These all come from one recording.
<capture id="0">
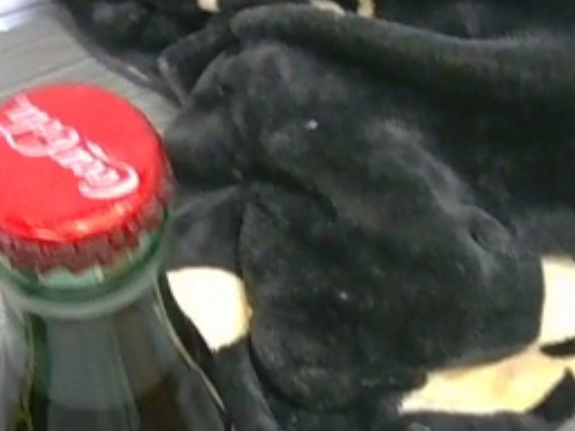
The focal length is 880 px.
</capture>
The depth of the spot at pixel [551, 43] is 31.2cm.
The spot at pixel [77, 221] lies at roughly 10.8cm from the camera.
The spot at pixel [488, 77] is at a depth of 31.8cm.
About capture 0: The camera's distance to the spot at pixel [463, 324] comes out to 32.3cm.
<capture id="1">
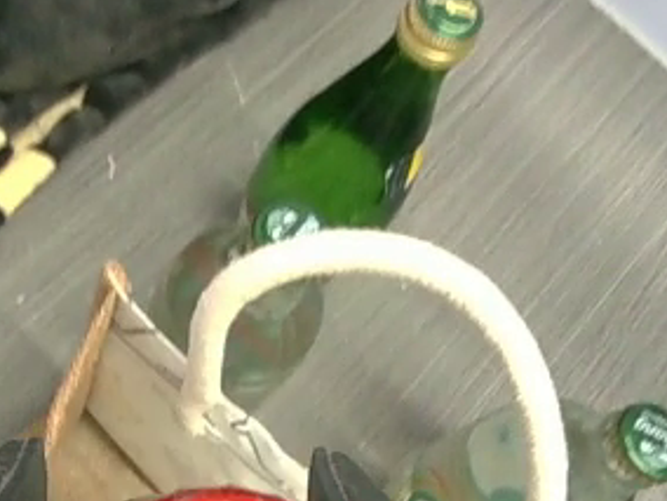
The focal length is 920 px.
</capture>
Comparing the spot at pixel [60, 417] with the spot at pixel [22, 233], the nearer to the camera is the spot at pixel [60, 417].
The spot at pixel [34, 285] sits 43.7cm from the camera.
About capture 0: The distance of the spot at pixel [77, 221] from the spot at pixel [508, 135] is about 24.4cm.
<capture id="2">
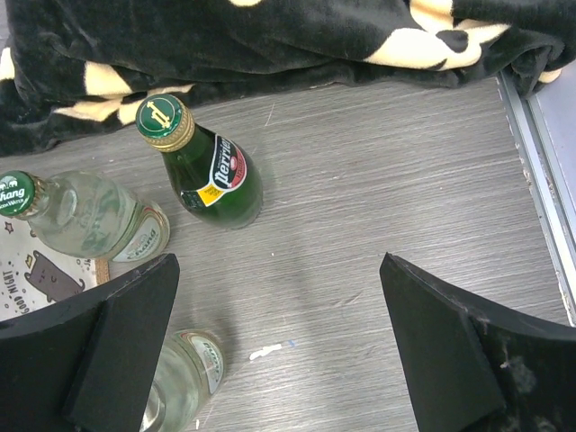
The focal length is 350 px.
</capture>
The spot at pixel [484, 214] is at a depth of 33.8cm.
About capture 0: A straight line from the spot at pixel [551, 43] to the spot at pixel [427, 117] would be 4.8cm long.
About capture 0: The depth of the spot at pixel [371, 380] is 34.1cm.
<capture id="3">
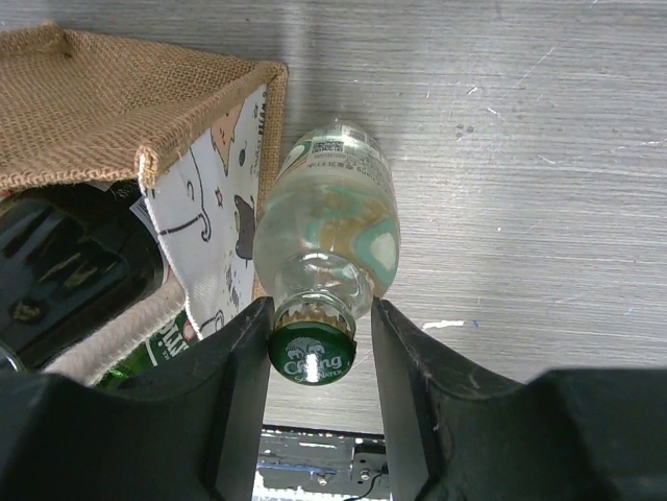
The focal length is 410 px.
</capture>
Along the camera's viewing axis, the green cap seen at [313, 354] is 12.4cm out.
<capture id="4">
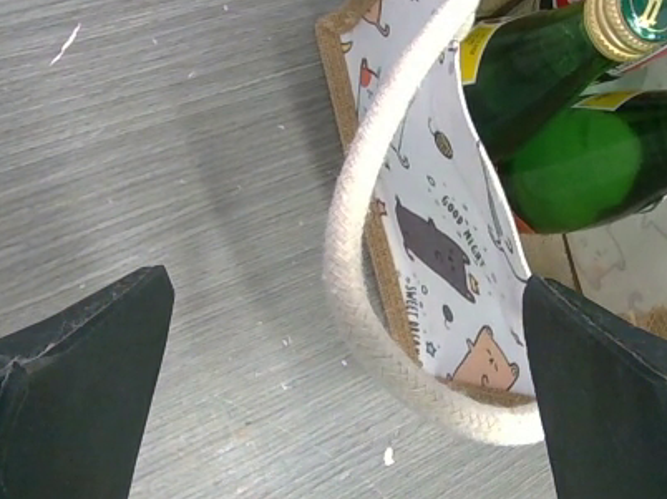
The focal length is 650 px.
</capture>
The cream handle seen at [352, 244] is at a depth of 15.5cm.
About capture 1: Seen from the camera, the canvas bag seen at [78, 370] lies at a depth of 32.4cm.
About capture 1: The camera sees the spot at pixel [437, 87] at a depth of 36.6cm.
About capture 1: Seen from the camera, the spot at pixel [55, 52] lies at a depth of 41.0cm.
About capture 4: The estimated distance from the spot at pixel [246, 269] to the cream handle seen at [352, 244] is 19.1cm.
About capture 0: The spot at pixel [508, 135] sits 32.8cm from the camera.
